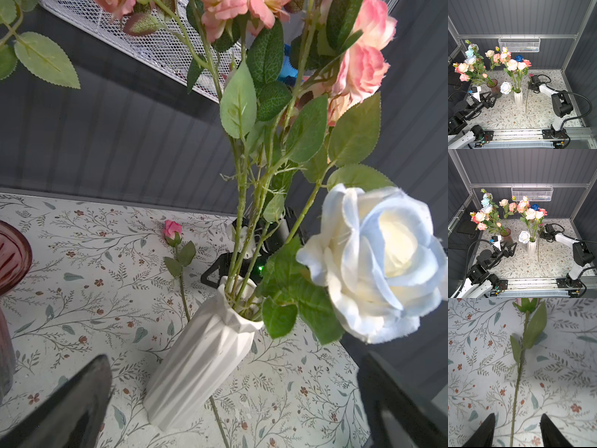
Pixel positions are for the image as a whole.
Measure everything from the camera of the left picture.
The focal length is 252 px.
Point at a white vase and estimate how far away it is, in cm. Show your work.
Position in the image: (206, 349)
Edge pixels: (177, 340), (224, 379)
Apparent size = √((224 − 177)² + (379 − 340)²) = 61 px
Actual size ≈ 7.5 cm
Depth = focal length × actual size ÷ apparent size = 252 × 7.5 ÷ 61 = 31.0 cm
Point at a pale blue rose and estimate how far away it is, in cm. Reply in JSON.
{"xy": [376, 263], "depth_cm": 11.9}
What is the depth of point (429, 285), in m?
0.122
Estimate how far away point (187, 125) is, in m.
0.687
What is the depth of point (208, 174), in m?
0.842
